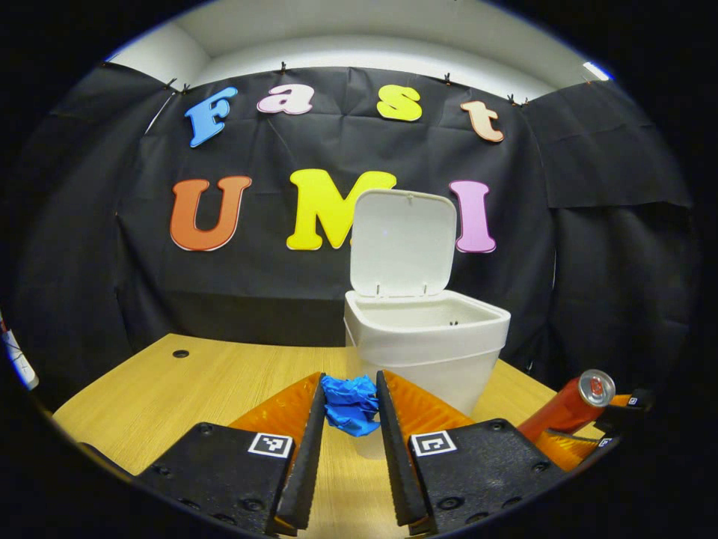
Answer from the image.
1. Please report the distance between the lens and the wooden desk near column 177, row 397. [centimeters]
About 34.7 cm.
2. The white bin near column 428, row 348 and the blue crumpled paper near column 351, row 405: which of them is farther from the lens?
The white bin.
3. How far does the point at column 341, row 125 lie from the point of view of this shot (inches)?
About 27.1 in.
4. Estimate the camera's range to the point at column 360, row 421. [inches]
About 4.3 in.
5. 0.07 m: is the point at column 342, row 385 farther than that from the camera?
Yes.
